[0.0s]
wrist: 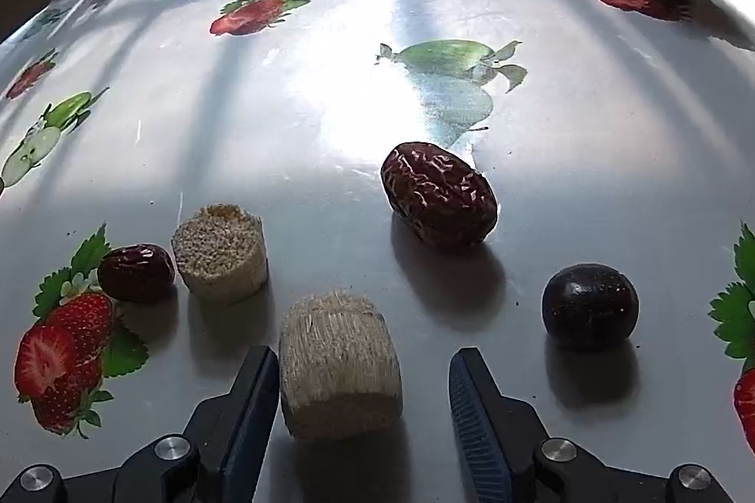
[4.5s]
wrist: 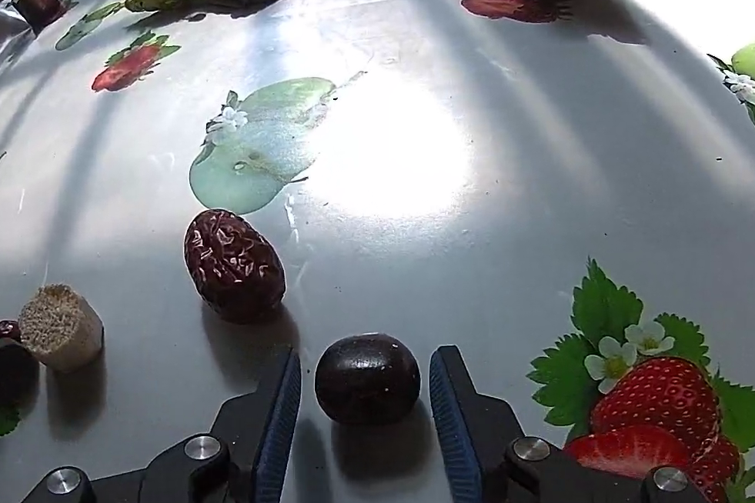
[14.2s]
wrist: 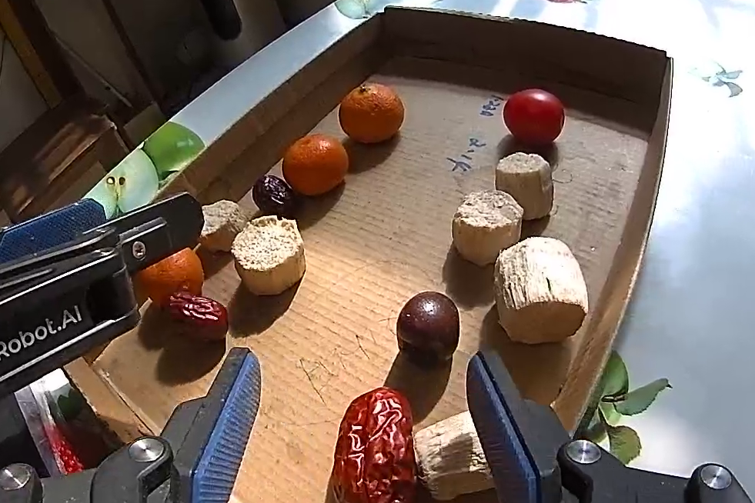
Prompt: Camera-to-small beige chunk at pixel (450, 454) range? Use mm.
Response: 123 millimeters

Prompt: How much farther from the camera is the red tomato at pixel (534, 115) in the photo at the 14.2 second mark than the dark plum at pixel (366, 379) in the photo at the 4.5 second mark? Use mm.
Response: 106 millimeters

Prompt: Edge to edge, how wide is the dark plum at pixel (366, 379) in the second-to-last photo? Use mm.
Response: 27 millimeters

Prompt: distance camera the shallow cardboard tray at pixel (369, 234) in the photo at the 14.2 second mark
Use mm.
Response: 219 millimeters

